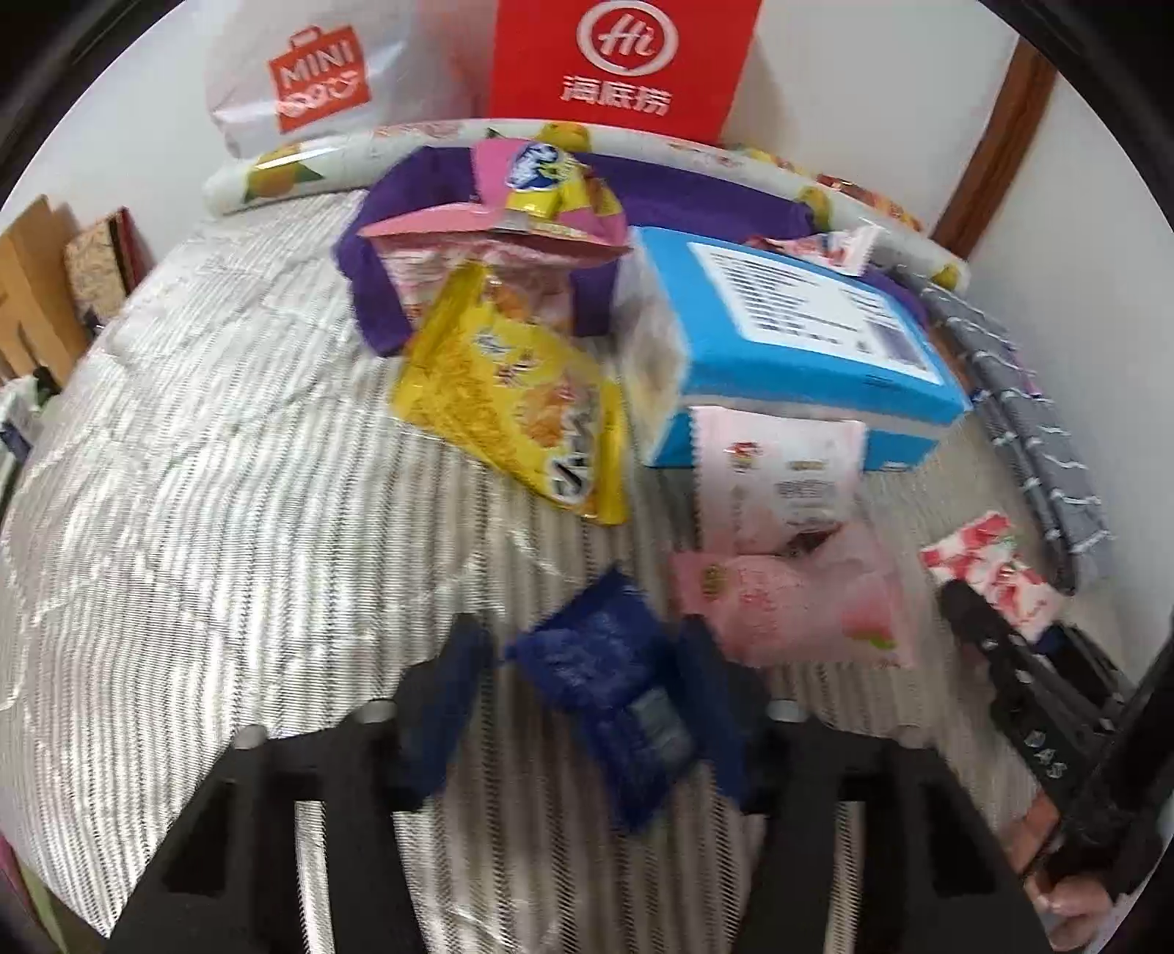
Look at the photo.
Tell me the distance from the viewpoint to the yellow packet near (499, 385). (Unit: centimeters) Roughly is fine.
~12 centimeters.

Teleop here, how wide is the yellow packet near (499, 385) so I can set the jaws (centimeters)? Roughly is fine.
~5 centimeters.

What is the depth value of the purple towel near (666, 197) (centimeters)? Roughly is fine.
~30 centimeters.

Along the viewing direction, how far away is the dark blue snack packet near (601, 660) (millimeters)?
~109 millimeters.

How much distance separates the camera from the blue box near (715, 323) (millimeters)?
~126 millimeters.

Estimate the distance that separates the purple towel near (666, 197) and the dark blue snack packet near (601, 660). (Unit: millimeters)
~363 millimeters.

